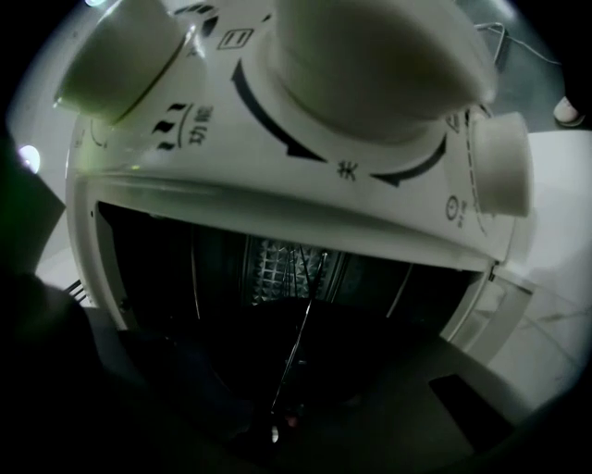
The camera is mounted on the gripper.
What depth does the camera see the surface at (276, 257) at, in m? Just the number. 0.300
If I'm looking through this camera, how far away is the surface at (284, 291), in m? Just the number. 0.318
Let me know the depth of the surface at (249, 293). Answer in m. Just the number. 0.313
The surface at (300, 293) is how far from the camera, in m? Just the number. 0.320
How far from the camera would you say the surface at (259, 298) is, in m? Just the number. 0.318
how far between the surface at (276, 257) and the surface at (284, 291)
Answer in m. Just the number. 0.088
